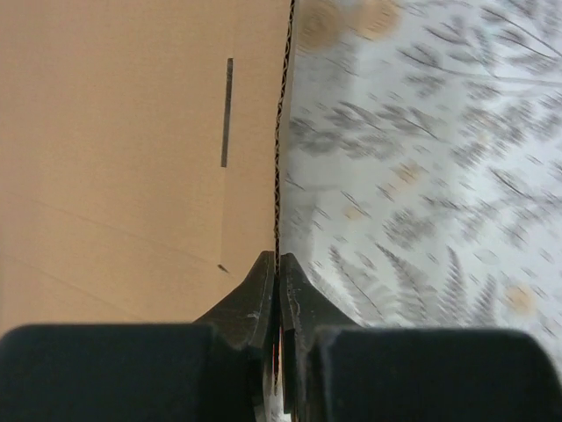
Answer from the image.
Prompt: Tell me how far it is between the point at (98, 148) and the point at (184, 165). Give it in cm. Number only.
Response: 8.3

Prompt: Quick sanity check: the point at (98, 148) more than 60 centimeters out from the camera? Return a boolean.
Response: false

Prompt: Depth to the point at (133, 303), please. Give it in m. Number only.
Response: 0.296

